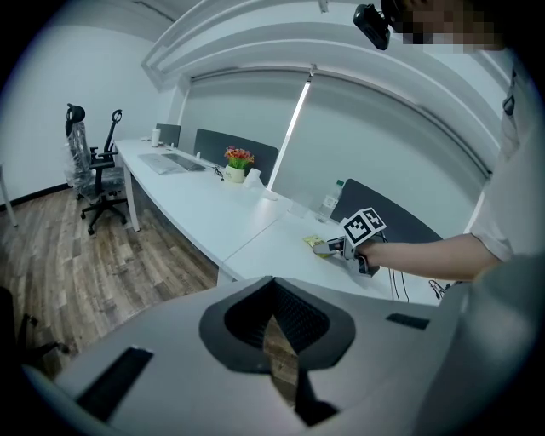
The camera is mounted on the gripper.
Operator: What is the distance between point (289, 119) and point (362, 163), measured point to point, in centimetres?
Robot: approx 64.7 centimetres
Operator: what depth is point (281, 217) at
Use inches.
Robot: I'd estimate 20.2 inches.
